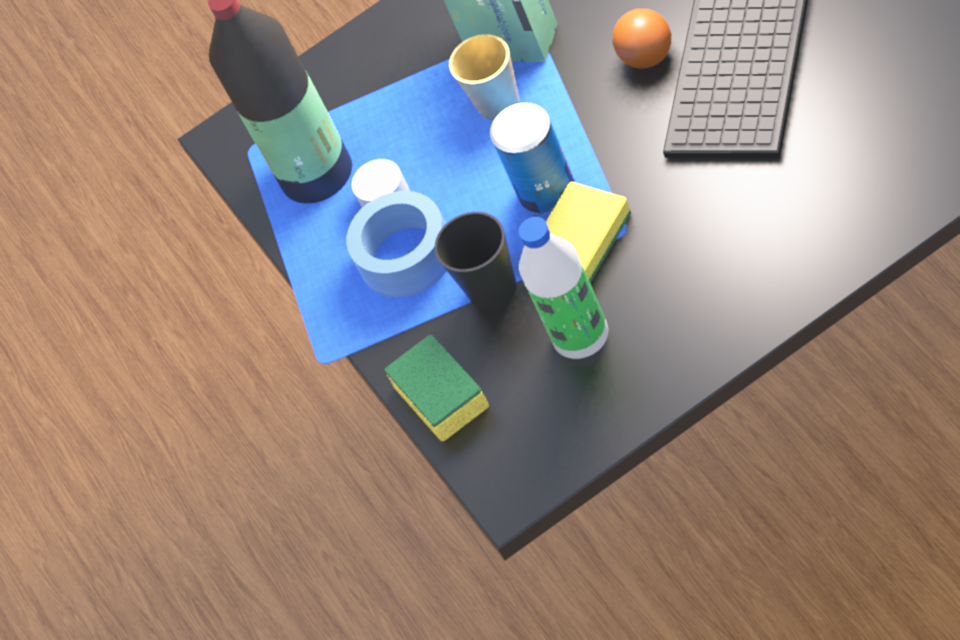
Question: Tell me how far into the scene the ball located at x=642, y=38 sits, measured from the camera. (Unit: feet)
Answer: 9.7

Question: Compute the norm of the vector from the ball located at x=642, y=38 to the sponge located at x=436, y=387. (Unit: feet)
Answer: 1.6

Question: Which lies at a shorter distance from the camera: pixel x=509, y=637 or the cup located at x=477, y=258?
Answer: cup located at x=477, y=258

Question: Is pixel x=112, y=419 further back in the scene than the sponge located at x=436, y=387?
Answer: Yes

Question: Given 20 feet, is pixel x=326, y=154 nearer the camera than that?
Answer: Yes

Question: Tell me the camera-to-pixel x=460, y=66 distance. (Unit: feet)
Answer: 9.8

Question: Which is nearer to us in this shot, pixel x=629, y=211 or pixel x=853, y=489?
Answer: pixel x=629, y=211

